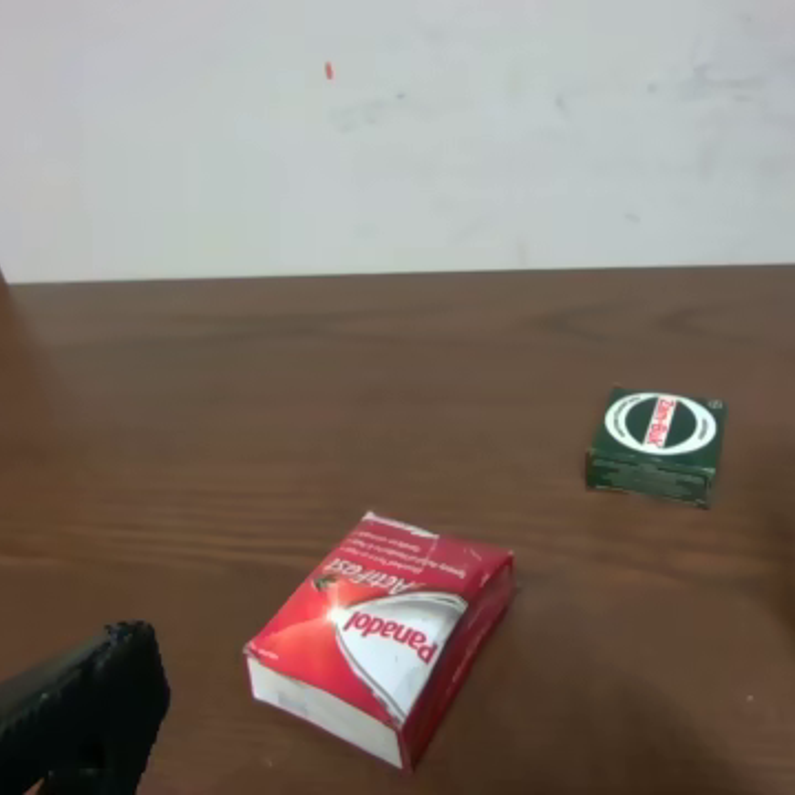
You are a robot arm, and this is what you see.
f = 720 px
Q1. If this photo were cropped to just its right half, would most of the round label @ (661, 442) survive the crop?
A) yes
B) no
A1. A)

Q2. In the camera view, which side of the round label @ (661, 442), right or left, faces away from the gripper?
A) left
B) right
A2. B)

